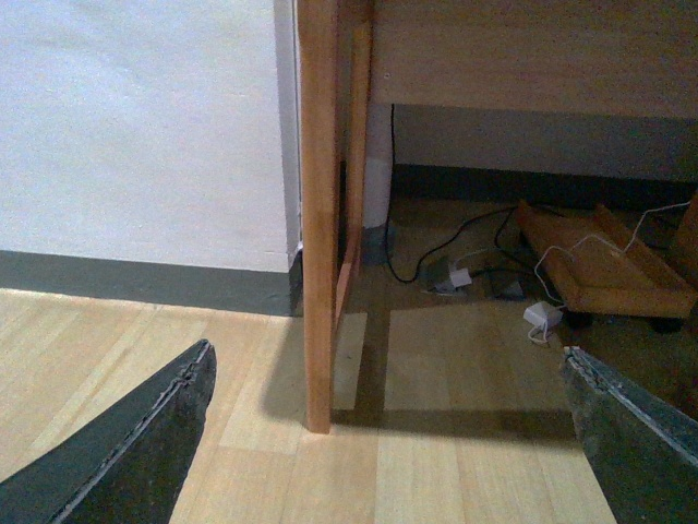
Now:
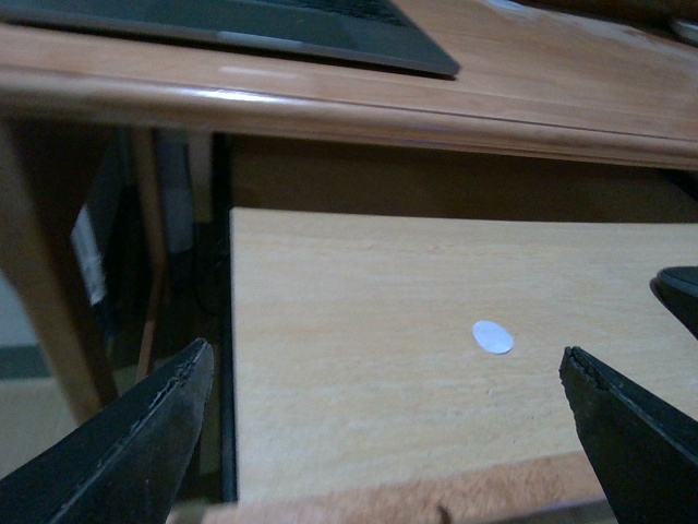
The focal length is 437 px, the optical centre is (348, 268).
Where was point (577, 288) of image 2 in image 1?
out of view
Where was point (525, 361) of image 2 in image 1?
out of view
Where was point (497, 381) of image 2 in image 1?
out of view
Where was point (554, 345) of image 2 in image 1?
out of view
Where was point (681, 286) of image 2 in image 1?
out of view
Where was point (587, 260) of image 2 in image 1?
out of view
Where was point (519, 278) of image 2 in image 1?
out of view
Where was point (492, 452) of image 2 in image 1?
out of view
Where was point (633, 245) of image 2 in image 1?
out of view
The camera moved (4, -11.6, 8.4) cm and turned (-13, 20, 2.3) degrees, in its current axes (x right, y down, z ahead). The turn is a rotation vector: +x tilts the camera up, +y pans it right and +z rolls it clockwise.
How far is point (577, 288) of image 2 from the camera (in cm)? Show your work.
Same point in image 1: out of view, so can't triangulate
Depth: about 30.5 cm
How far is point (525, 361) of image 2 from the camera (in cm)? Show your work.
Same point in image 1: out of view, so can't triangulate
Depth: about 24.4 cm
